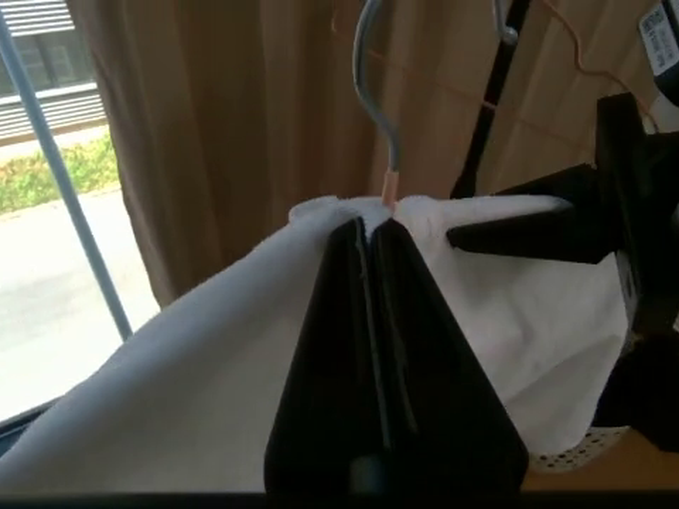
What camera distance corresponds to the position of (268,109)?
65.3cm

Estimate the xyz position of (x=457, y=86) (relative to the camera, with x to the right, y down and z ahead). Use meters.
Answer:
(0.187, -0.267, 0.733)

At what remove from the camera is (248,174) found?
0.718m

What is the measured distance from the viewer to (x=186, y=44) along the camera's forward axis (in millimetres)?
564

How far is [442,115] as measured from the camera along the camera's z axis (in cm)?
75.4

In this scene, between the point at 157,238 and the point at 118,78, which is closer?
the point at 118,78

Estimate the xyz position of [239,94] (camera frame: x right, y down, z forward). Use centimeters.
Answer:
(-13.8, -22.2, 63.4)

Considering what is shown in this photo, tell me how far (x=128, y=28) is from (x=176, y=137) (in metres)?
0.149

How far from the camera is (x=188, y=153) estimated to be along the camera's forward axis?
655mm

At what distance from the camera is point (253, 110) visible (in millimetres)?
651

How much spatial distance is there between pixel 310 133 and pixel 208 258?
0.278 meters

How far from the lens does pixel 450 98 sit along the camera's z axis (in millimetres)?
738

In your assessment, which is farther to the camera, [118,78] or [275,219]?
[275,219]

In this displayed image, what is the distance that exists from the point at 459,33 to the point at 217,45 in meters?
0.356

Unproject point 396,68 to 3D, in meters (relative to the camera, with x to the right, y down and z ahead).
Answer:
(0.084, -0.275, 0.680)

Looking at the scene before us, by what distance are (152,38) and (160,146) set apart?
0.142m

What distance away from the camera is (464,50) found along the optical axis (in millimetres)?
705

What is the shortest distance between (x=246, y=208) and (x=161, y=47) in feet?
0.915

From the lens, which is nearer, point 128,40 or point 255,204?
point 128,40

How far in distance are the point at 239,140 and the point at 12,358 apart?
0.804m

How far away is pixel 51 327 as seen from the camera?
1025 millimetres
